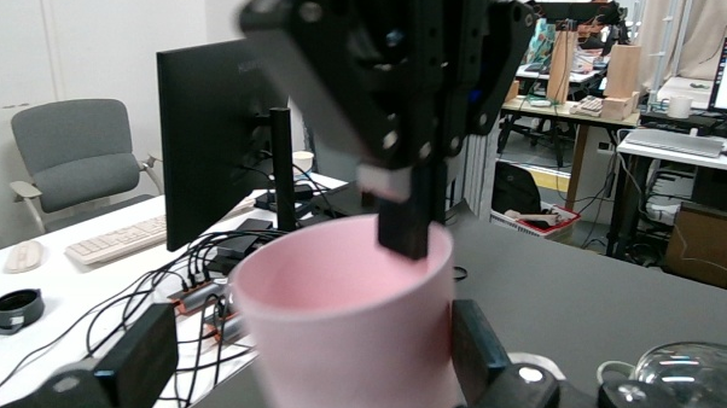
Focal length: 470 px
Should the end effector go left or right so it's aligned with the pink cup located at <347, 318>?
Right
